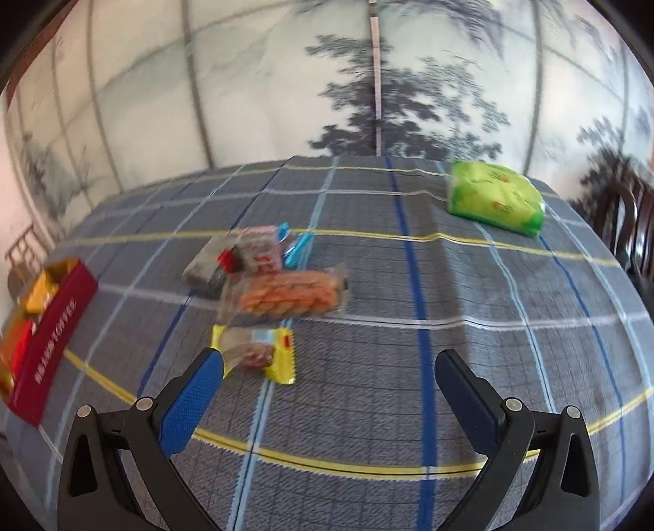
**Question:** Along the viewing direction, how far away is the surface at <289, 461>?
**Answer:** 11.9 cm

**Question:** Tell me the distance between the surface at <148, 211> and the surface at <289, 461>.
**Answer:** 50.9 cm

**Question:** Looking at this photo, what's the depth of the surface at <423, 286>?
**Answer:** 21.3 cm

